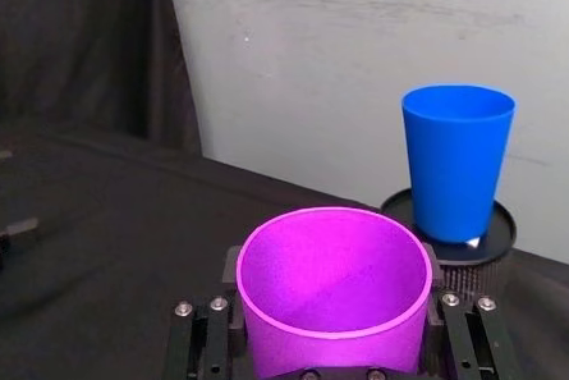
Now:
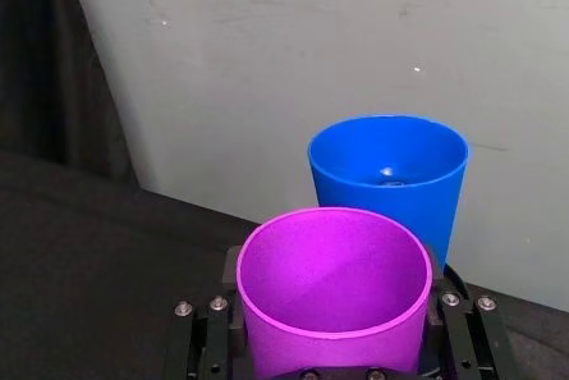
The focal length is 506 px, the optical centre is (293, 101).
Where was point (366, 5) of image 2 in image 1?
[428, 30]
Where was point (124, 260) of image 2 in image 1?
[226, 212]
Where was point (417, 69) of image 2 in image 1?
hidden
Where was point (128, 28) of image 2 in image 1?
[213, 43]
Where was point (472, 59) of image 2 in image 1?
[520, 80]
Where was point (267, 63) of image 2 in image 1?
[336, 78]
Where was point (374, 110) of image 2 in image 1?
hidden
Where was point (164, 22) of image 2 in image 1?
[246, 38]
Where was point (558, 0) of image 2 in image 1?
out of view
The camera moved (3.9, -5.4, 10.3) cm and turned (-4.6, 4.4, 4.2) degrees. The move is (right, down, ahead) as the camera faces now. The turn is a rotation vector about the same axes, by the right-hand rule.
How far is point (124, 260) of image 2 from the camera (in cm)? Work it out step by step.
Match in image 1: (226, 212)
Lens distortion: small
Without the rotation = (226, 212) rotated by (4.6, -4.4, -4.2) degrees = (194, 177)
Parallax in y = 177 - 260 = -83 px
Pixels from centre = 177 - 101 = 76 px
Depth = (focal length * move down - pixels from centre * move ahead) / parallax = (506 * (-5.4) - 76 * 10.3) / (-83) = (-2732.4 - 782.8) / (-83) = -3515.2 / (-83) = 42.4 cm
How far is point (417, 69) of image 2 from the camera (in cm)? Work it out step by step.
Match in image 1: hidden, so can't triangulate
Estimated depth ≈ 60.5 cm
